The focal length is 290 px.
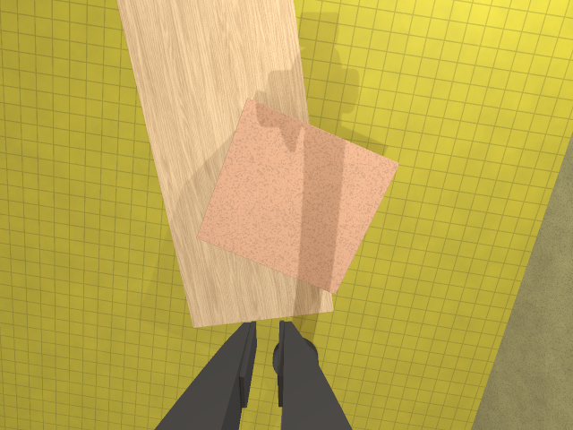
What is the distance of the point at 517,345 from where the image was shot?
60.1 centimetres

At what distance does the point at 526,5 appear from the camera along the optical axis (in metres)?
0.444

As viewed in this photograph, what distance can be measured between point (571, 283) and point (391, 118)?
0.435 metres

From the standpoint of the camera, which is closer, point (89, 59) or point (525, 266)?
point (89, 59)

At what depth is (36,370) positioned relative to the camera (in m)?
0.605

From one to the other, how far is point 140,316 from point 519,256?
2.382 feet

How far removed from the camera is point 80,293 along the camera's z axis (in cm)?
56.7

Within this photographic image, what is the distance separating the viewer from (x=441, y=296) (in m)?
0.543

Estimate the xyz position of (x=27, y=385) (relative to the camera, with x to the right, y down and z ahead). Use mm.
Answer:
(-552, 363, 614)

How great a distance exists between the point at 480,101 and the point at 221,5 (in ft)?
1.463

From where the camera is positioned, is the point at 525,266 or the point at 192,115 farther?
the point at 525,266

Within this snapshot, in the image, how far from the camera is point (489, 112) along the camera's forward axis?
47.6 centimetres

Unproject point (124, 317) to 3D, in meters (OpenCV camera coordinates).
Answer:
(-0.323, 0.204, 0.574)

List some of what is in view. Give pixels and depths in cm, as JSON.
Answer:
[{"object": "box", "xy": [295, 197], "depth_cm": 42.0}]

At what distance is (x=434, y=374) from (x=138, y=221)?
2.125 ft

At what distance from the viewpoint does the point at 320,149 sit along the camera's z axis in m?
0.406

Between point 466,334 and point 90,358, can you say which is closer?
point 466,334

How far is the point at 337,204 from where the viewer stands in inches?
16.55
